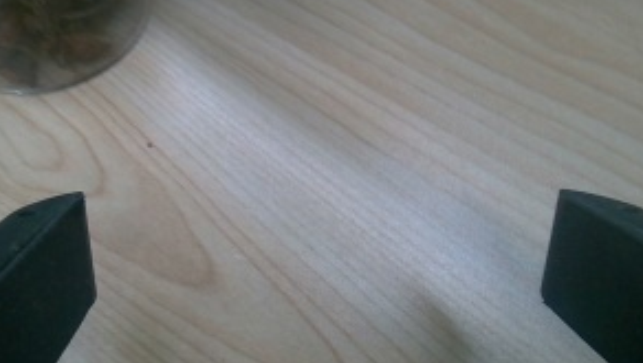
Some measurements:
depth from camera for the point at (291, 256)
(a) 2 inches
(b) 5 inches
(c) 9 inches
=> (b) 5 inches
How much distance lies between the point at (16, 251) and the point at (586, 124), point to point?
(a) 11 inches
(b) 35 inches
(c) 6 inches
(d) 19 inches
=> (c) 6 inches
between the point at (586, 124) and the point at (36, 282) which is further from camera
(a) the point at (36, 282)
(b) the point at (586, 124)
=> (b) the point at (586, 124)
